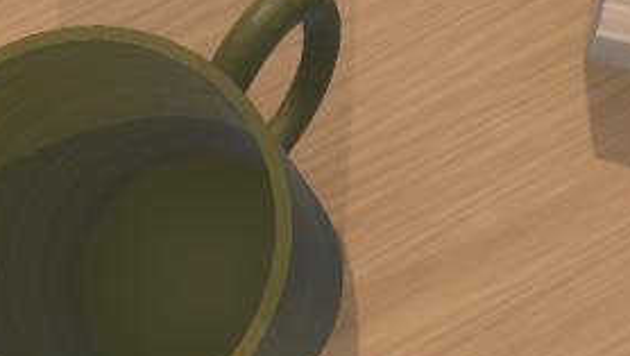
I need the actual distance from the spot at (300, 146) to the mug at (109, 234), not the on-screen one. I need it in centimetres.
My estimate is 6.4cm.
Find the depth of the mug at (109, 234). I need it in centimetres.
27.7cm, roughly.
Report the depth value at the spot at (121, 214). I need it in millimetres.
Close to 278mm.
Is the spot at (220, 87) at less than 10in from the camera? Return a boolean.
true
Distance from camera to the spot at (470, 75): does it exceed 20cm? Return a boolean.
true
